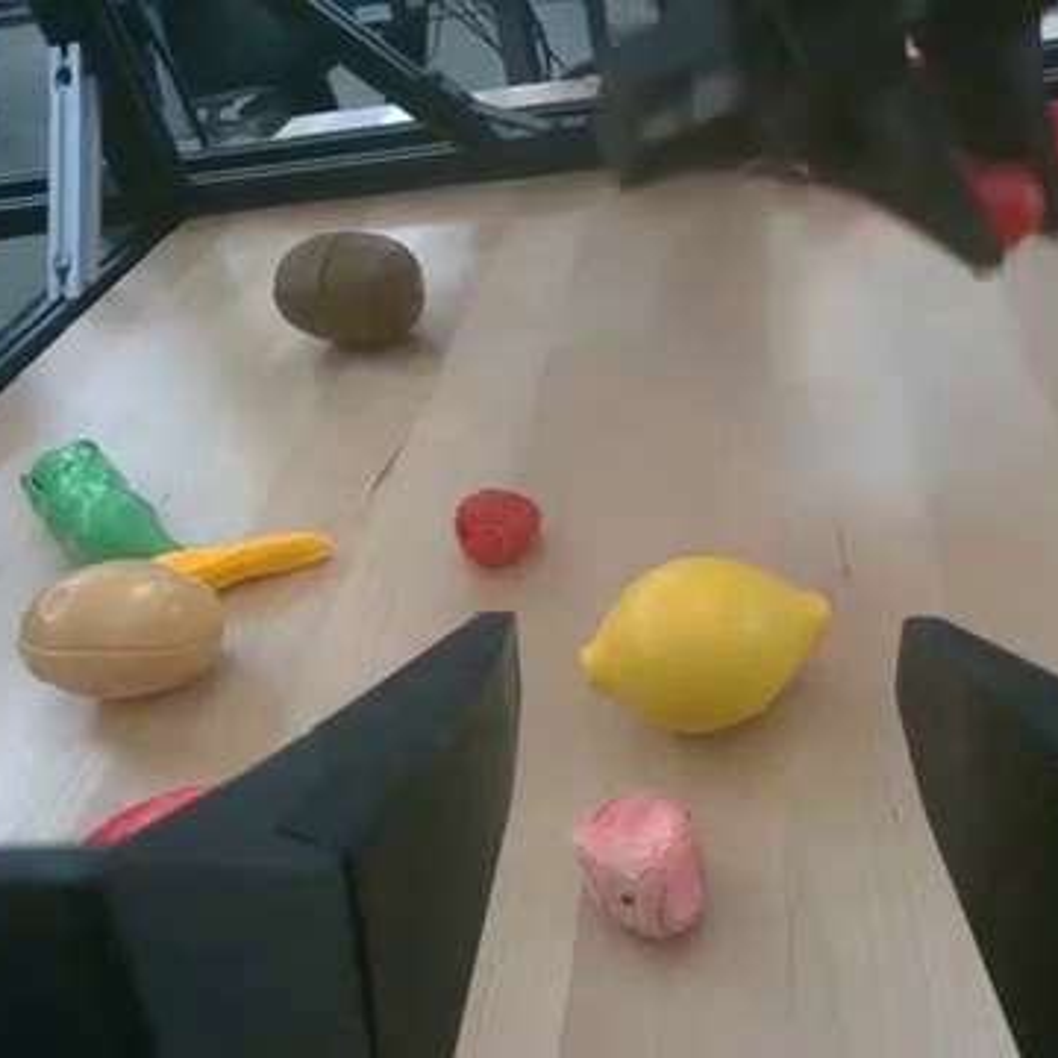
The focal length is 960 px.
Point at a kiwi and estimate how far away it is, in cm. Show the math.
Position in the image: (351, 283)
Endpoints: (274, 290), (424, 290)
Apparent size = 424 - 274 = 150 px
Physical size ≈ 6.5 cm
Depth = focal length × physical size / apparent size = 960 × 6.5 / 150 = 41.6 cm
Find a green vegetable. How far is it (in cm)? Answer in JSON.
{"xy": [101, 501], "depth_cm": 32.8}
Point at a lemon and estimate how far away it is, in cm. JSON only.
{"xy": [706, 645], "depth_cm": 22.6}
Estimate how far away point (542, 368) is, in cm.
40.1
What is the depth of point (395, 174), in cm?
58.7
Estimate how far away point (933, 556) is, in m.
0.28
